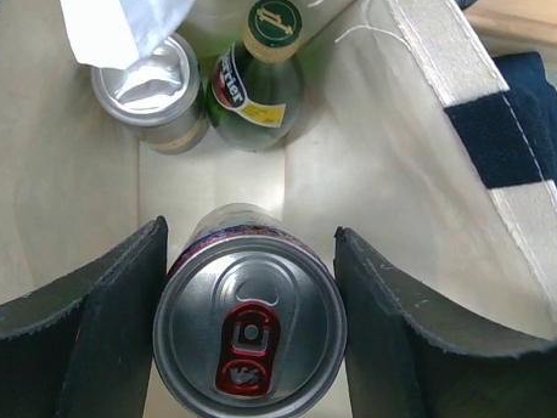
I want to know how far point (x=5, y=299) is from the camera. Roughly 8.0 in.
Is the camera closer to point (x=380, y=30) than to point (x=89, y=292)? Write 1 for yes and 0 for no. 0
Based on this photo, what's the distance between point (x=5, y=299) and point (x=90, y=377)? Roughly 5.6 in.
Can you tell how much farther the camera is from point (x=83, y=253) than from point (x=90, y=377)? Roughly 8.1 in.
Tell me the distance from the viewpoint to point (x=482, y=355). Roughly 1.8 in.
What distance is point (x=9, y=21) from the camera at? Roughly 6.7 in.
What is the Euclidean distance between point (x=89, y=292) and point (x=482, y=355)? Roughly 2.8 in.
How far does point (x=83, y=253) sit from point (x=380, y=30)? Roughly 8.5 in.
